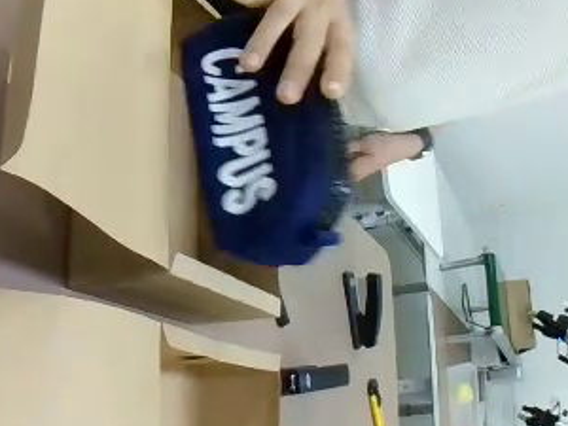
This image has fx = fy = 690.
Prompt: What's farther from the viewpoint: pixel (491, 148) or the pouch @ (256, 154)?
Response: Comparing pixel (491, 148) with the pouch @ (256, 154), the object at greater depth is pixel (491, 148).

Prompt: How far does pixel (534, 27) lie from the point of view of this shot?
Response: The image puts pixel (534, 27) at a depth of 762 millimeters.

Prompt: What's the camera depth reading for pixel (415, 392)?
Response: The z-distance from the camera to pixel (415, 392) is 2108 millimeters.

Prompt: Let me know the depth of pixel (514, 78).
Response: From the lens, pixel (514, 78) is about 816 millimeters away.

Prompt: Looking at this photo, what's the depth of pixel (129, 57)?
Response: The scene depth at pixel (129, 57) is 405 millimeters.

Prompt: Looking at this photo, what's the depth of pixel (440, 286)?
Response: From the viewpoint of this photo, pixel (440, 286) is 2194 millimeters away.

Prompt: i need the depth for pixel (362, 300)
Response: The distance between the lens and pixel (362, 300) is 1103 millimeters.

